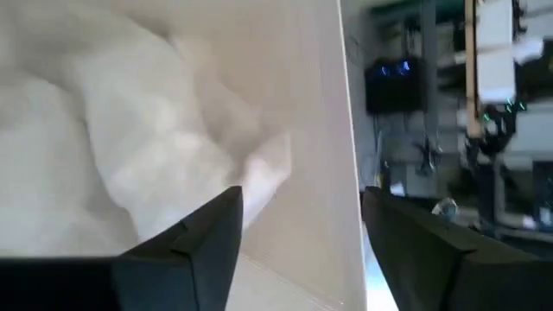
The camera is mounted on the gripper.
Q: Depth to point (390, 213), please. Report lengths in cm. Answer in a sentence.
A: That's 8.4 centimeters.
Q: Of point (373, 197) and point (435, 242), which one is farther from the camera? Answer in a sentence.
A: Point (373, 197), it's more distant.
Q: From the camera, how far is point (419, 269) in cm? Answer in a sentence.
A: That's 7.1 centimeters.
